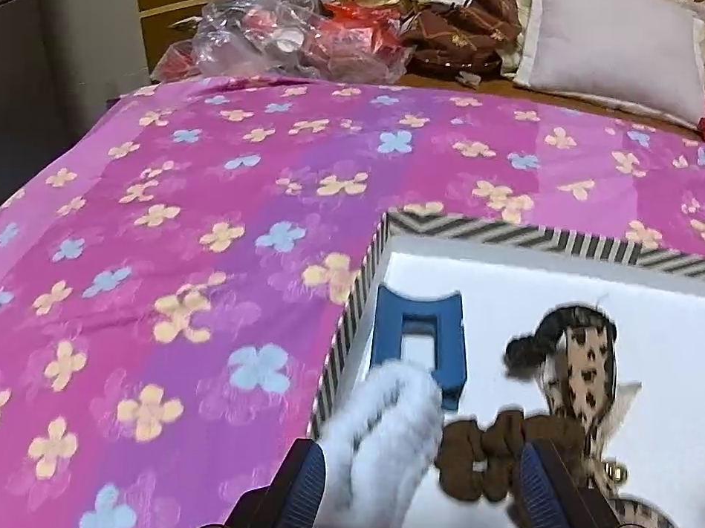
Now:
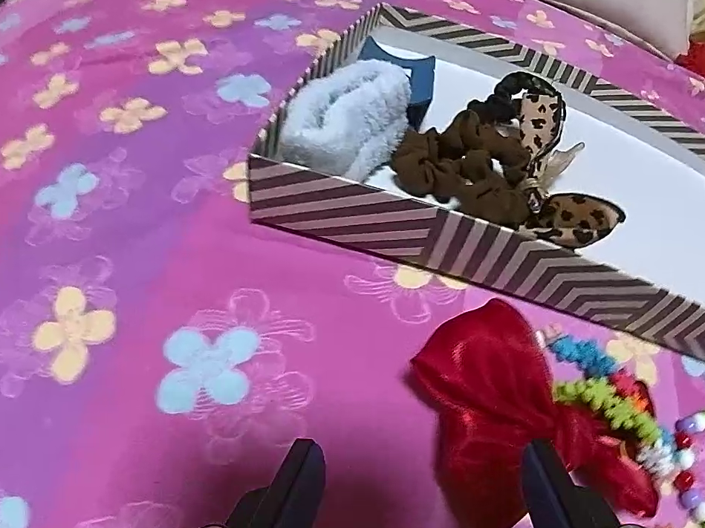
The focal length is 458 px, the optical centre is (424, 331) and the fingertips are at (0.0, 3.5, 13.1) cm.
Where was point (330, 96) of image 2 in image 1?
[353, 443]
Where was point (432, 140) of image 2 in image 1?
[474, 440]
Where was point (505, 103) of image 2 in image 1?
[549, 350]
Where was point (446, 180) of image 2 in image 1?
[497, 479]
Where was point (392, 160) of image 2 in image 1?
[434, 462]
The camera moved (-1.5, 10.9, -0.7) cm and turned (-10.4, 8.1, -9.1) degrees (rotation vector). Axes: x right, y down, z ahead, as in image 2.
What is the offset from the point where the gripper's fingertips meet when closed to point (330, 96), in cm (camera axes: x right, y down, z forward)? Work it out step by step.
In image 1: (353, 443)
Lens distortion: too large to triangulate
Estimated depth ≈ 17.8 cm
Right of the camera ≈ -4.1 cm
Down from the camera ≈ -10.3 cm
From the fingertips = (right, down, depth) - fingertips = (-4.1, -10.3, 17.8) - (0.0, 3.5, 13.1) = (-4.1, -13.8, 4.7) cm
Between the fingers? no
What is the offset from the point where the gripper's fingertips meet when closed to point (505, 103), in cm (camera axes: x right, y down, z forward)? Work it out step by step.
In image 1: (549, 350)
Lens distortion: too large to triangulate
Estimated depth ≈ 24.4 cm
Right of the camera ≈ 4.8 cm
Down from the camera ≈ -13.5 cm
From the fingertips = (right, down, depth) - fingertips = (4.8, -13.5, 24.4) - (0.0, 3.5, 13.1) = (4.8, -17.0, 11.3) cm
Between the fingers? no
